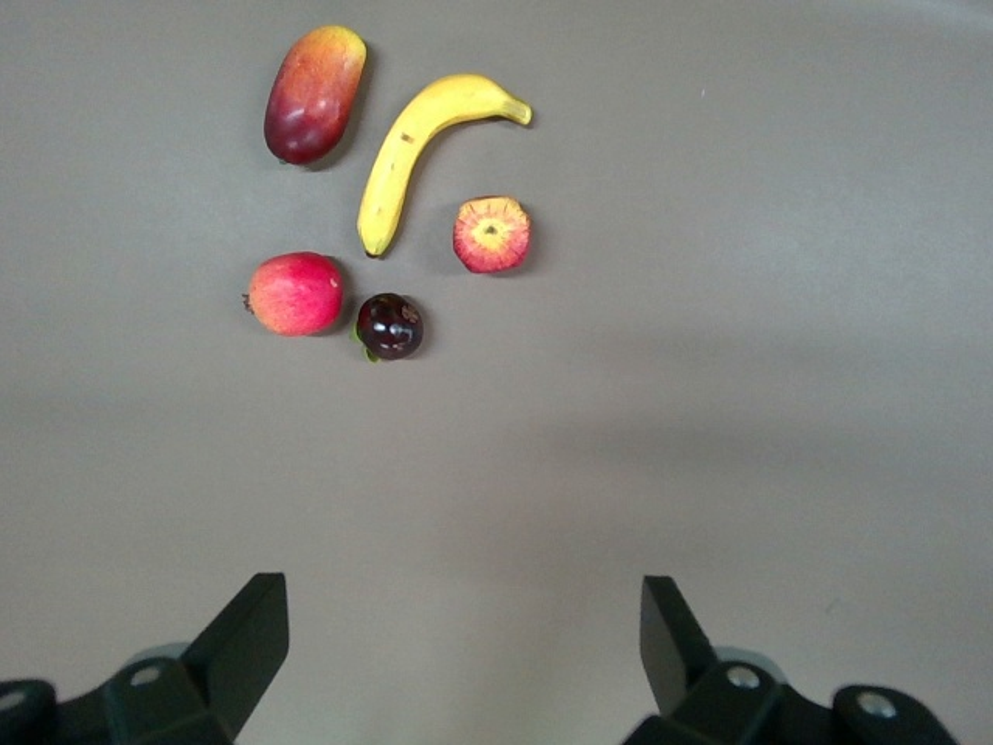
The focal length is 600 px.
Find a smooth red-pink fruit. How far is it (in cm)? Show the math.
Pixel: (491, 236)
Edge pixels: (453, 235), (529, 235)
Size in the image = 529 - 453 = 76 px
Real size ≈ 6.3 cm
Depth = focal length * real size / size in the image = 600 * 6.3 / 76 = 49.7 cm
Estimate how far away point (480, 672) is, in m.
0.64
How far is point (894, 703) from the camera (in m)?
0.09
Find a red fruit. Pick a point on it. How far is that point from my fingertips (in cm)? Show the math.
Where the fingertips would meet: at (463, 606), depth ≈ 16.4 cm
Red fruit: at (295, 287), depth ≈ 50.3 cm
Forward = object depth - fingertip depth = 50.3 - 16.4 = 33.9 cm
Right of the fingertips ≈ -16.2 cm
Down from the fingertips ≈ -13.9 cm
Total distance = sqrt(forward^2 + right^2 + down^2) = sqrt(33.9^2 + (-16.2)^2 + (-13.9)^2) = 40.1 cm
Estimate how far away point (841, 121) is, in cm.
53.7
